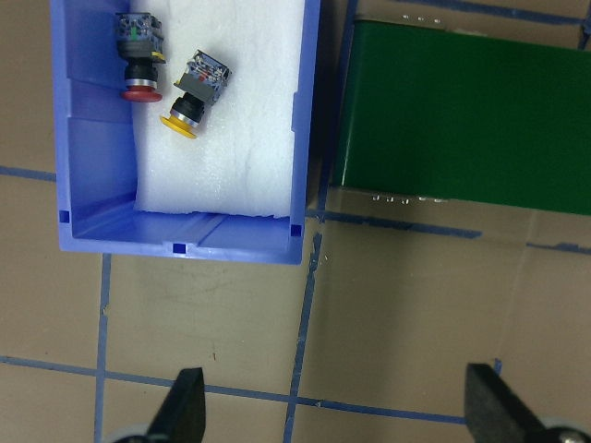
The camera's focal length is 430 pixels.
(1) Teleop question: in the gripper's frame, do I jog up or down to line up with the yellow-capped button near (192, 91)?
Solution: up
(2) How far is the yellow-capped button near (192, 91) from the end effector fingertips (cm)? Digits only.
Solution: 32.4
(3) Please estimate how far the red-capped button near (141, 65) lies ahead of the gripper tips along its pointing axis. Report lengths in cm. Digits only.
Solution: 26.5
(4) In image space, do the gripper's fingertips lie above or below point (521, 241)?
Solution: below
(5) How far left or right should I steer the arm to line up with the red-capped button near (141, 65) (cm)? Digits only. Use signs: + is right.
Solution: -16.2
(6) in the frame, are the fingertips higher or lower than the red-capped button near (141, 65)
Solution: lower
